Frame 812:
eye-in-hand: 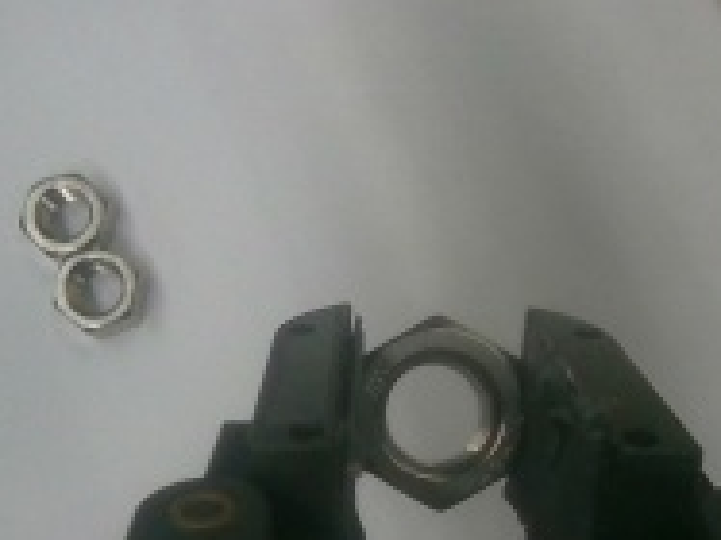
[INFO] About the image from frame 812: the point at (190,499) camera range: 0.073m
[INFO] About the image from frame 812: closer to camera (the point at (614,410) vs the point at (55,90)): the point at (614,410)
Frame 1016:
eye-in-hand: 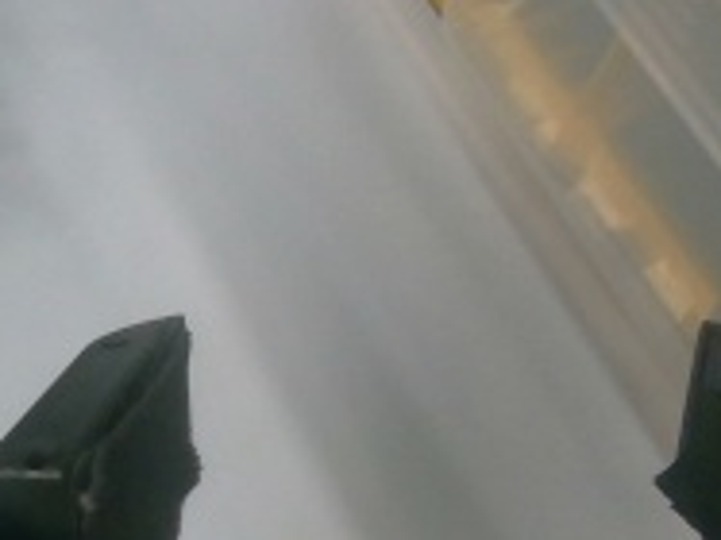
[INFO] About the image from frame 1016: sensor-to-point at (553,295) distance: 0.305m
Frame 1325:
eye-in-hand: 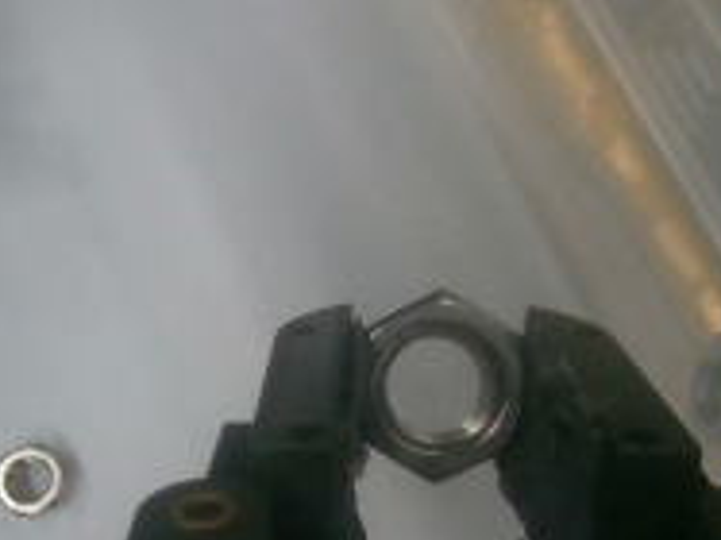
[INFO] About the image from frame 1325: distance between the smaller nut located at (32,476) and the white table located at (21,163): 0.112m
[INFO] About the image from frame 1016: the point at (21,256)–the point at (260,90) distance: 0.109m
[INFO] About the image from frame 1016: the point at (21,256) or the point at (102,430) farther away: the point at (21,256)
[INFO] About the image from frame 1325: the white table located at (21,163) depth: 0.303m
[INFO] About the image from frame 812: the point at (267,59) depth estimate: 0.241m
